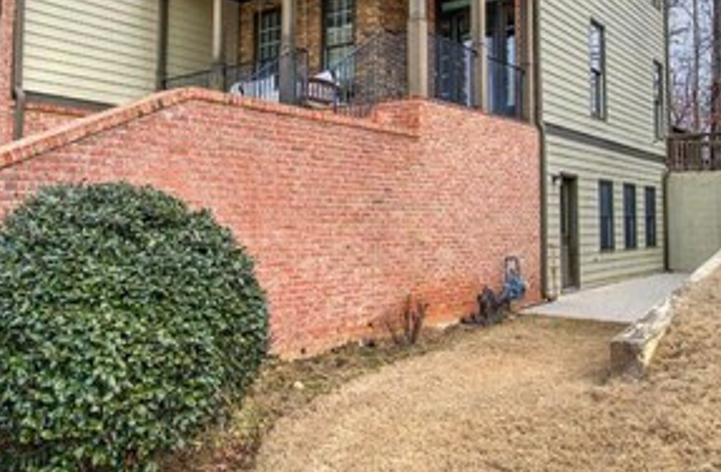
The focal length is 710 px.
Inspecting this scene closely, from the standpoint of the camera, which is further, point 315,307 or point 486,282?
point 486,282

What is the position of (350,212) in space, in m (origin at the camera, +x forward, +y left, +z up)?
(7.33, 0.12, 0.27)

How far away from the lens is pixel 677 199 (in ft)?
50.6

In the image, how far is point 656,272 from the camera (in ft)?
48.6

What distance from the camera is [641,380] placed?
4.31 metres

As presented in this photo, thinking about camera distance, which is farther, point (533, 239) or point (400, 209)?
point (533, 239)

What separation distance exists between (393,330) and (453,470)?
14.0 feet

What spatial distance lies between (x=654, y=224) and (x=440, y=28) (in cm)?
677

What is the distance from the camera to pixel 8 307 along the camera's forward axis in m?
3.52

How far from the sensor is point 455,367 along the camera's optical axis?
6164 millimetres

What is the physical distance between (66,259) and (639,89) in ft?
43.8

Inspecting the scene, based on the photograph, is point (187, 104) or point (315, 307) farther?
point (315, 307)

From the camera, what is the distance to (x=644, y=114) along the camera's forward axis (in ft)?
48.3

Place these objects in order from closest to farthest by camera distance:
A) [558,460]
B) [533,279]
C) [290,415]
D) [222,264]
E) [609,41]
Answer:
[558,460] < [222,264] < [290,415] < [533,279] < [609,41]

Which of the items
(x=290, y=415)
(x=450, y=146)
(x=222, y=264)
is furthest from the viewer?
(x=450, y=146)

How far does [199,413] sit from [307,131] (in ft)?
11.9

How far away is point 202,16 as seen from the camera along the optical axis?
11.5 meters

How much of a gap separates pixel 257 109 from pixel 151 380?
3.32m

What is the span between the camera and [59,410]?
3357 millimetres

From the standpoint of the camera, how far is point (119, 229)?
159 inches

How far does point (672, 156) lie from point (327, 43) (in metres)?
9.51

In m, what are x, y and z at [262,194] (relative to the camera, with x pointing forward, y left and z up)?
(6.38, 0.90, 0.39)

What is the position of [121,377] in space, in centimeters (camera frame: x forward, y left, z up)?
(347, 117, -68)
